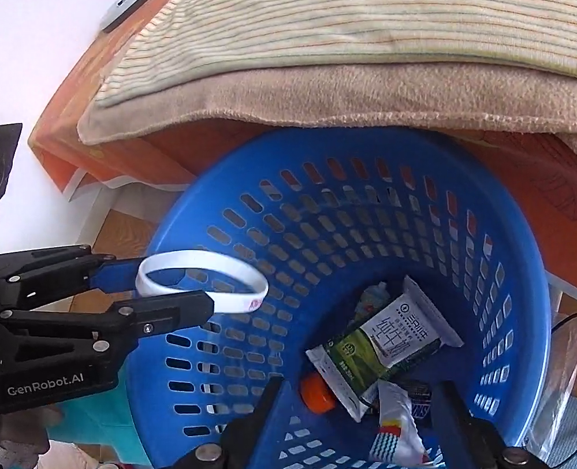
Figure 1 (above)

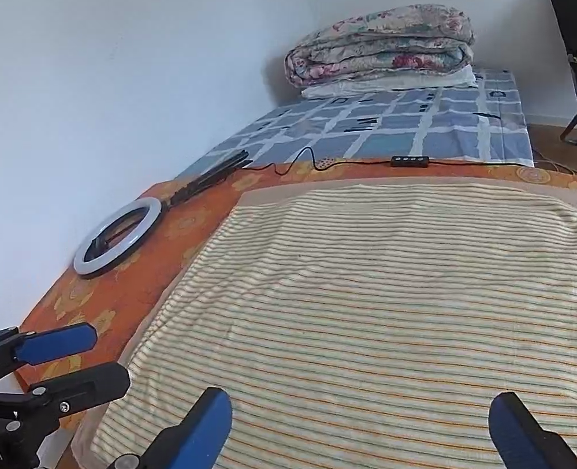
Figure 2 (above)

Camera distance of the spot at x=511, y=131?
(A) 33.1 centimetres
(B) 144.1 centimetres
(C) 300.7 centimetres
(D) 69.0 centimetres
D

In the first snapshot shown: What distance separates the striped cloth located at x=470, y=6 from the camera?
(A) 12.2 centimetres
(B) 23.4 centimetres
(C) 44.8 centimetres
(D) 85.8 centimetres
A

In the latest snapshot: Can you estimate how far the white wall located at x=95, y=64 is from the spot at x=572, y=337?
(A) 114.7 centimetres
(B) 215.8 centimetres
A

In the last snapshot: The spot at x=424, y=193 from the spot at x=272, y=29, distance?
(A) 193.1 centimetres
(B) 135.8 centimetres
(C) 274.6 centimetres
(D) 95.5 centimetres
B

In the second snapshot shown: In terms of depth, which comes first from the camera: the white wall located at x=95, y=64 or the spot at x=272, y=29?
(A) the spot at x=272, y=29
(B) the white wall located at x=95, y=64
B

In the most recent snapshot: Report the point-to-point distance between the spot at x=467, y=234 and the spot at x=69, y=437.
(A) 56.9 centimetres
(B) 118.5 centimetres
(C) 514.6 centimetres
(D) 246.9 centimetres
A

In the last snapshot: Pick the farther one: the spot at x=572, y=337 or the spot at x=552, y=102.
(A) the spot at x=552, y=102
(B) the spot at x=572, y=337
A

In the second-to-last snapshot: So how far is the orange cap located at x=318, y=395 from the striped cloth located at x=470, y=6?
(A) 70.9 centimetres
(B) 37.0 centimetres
B

